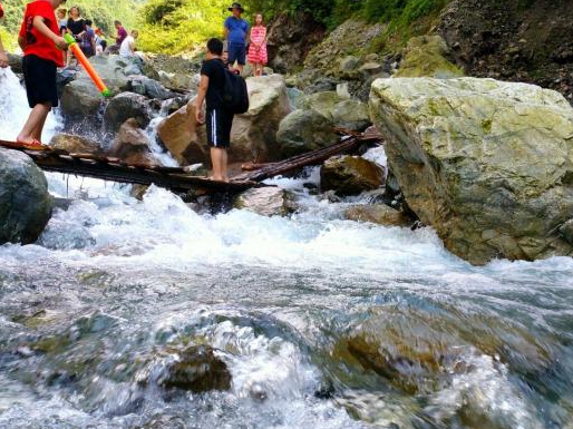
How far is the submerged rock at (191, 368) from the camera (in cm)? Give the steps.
Opposite edges: (161, 380), (231, 380)
Actual size ≈ 30.5 cm
Size in pixels = 231 - 161 = 70 px
Focal length ≈ 560 px
Depth = focal length * actual size / size in pixels = 560 * 30.5 / 70 = 244.0 cm
